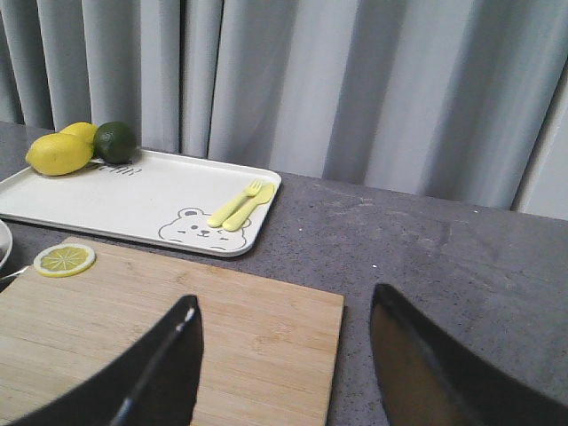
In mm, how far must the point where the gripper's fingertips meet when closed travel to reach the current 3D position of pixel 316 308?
334

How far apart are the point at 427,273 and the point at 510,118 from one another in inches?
12.68

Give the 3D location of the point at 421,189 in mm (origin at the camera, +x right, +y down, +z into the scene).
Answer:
(244, -23, 766)

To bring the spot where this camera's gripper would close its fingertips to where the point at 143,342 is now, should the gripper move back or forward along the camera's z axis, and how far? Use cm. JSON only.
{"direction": "back", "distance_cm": 2.9}

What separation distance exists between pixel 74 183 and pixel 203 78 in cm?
27.0

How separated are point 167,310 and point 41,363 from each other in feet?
0.360

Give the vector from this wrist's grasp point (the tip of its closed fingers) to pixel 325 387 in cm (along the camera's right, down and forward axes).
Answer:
(3.3, 11.8, 24.1)

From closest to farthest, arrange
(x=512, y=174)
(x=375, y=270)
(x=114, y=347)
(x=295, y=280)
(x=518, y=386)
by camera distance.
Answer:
(x=518, y=386), (x=114, y=347), (x=295, y=280), (x=375, y=270), (x=512, y=174)

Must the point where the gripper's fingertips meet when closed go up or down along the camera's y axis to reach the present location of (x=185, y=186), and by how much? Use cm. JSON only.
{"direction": "up", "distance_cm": 5.7}

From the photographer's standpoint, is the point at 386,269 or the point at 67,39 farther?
the point at 67,39

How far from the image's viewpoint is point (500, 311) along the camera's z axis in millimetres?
494

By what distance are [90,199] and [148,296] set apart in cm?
25.1

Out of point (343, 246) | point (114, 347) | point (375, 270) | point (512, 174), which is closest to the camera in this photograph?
point (114, 347)

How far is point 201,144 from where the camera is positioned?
2.657 ft

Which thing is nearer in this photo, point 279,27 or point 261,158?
point 279,27

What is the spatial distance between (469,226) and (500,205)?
0.125m

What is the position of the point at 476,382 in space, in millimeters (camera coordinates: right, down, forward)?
(31, 28, 69)

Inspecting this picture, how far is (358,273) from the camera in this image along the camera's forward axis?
1.747ft

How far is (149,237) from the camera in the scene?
534mm

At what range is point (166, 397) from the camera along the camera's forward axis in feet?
0.265

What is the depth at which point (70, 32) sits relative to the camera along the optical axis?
31.43 inches

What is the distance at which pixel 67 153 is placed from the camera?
656 millimetres

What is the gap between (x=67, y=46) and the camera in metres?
0.809

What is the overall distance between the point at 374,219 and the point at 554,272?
240 mm

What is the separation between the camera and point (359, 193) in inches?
28.95

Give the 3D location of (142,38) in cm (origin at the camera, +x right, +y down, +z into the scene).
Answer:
(-23.6, -27.9, 74.7)

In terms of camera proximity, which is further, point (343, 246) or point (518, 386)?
point (343, 246)
